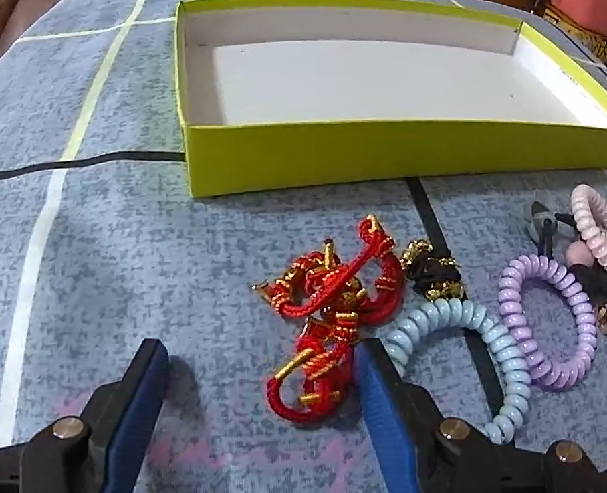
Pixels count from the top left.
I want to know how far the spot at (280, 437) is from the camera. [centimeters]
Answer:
10.9 cm
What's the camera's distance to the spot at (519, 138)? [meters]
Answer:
0.169 m
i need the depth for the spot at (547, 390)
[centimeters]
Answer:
12.2 cm
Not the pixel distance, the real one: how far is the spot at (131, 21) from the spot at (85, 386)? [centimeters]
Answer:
28.1 cm
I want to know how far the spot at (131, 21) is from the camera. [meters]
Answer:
0.267 m
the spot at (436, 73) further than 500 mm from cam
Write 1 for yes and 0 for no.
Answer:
0
